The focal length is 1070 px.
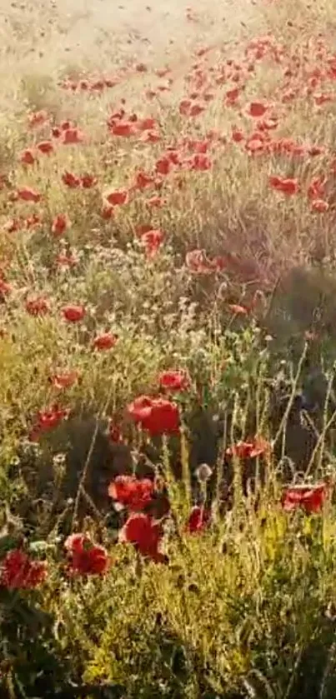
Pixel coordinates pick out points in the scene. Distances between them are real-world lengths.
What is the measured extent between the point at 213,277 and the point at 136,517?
2087 millimetres

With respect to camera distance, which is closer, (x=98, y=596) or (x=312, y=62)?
(x=98, y=596)

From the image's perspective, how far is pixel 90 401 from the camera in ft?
10.6

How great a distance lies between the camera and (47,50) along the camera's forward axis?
11.0 m

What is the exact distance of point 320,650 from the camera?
84.6 inches

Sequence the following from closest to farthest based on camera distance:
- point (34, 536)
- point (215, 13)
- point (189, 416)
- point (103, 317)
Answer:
point (34, 536) < point (189, 416) < point (103, 317) < point (215, 13)

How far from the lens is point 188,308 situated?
351cm

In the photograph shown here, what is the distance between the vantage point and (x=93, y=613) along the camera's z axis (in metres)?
2.27

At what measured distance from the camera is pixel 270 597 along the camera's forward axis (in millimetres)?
2176

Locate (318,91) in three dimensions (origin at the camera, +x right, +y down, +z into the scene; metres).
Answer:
(0.80, -1.38, 5.73)

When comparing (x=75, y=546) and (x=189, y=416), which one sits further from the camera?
(x=189, y=416)

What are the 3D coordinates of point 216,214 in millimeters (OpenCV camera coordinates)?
(212, -591, 4684)

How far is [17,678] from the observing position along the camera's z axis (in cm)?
211

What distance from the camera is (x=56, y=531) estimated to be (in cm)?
247

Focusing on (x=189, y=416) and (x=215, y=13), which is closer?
(x=189, y=416)

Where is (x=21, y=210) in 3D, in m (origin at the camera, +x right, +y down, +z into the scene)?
(-0.68, -0.65, 4.99)

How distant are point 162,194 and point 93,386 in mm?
1786

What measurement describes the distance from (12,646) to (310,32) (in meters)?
6.56

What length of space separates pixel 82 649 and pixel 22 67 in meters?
7.91

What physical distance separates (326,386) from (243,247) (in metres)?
1.09

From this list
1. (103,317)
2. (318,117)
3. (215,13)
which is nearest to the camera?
(103,317)

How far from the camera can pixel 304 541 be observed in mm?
2342

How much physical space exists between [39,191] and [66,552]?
110 inches
